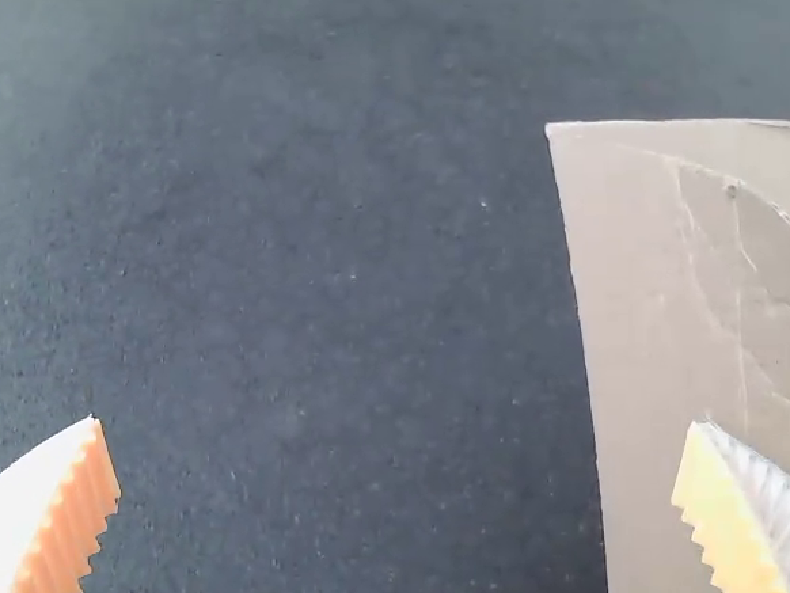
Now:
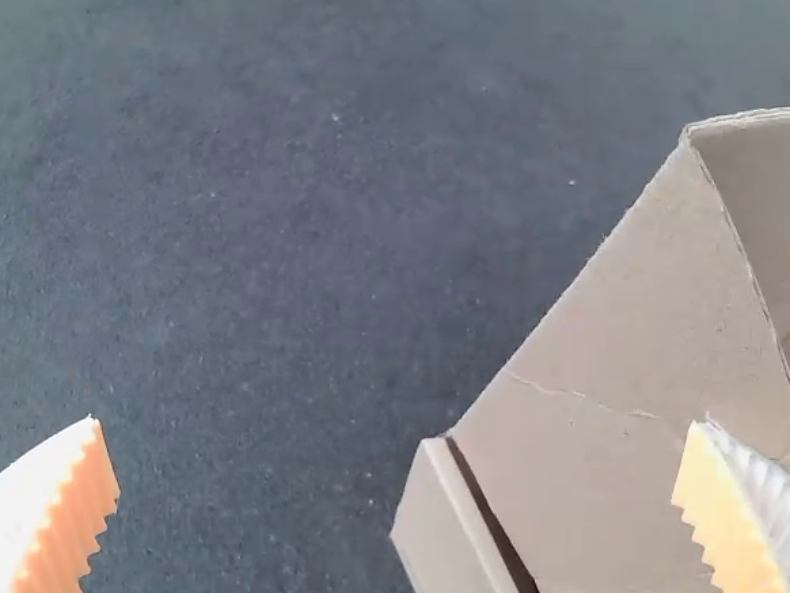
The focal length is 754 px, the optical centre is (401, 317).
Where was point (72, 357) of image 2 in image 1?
[191, 436]
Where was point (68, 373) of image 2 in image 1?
[185, 453]
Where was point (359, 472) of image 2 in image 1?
[484, 583]
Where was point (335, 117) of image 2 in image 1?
[483, 202]
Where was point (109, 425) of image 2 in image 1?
[226, 511]
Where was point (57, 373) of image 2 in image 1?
[173, 452]
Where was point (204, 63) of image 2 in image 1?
[345, 127]
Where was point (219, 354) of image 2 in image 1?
[350, 450]
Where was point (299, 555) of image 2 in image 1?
out of view
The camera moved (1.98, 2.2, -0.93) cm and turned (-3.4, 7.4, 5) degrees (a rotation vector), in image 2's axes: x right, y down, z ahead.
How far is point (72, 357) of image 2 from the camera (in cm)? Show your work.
Same point in image 1: (191, 436)
Lens distortion: too large to triangulate
Estimated depth ≈ 27.5 cm
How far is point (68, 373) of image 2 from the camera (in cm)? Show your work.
Same point in image 1: (185, 453)
Lens distortion: too large to triangulate
Estimated depth ≈ 27.2 cm
